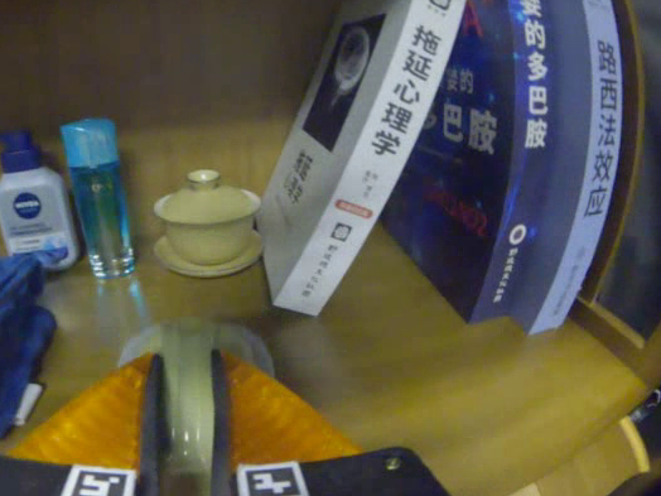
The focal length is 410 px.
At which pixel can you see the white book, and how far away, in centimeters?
[351, 149], 22.8 centimeters

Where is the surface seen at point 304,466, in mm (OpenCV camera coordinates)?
(-1, 51, 74)

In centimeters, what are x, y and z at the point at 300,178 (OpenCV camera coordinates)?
(-2.1, -5.8, 30.0)

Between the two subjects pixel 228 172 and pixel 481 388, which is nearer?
pixel 481 388

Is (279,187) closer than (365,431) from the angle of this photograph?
No

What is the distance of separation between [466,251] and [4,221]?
1.135ft

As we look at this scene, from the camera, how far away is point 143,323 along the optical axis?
0.251 meters

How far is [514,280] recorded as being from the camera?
0.848 ft

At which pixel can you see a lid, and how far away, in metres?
[206, 217], 0.277 metres

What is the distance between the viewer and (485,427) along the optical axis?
0.191m

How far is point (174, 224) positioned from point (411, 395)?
20.4 centimetres

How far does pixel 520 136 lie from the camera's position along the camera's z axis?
207 millimetres

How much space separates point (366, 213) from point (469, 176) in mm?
77

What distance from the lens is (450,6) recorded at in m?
0.195

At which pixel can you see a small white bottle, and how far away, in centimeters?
[32, 205], 25.3 centimeters

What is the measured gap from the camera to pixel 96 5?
251 mm

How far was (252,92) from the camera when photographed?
0.342 metres

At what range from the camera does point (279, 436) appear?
0.091m

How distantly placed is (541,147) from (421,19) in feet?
0.344

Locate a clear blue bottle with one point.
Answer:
(99,197)

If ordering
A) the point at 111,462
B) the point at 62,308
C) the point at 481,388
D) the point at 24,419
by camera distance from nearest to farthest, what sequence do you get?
1. the point at 111,462
2. the point at 24,419
3. the point at 481,388
4. the point at 62,308

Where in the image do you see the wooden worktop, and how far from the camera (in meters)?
(444, 388), 0.220 meters
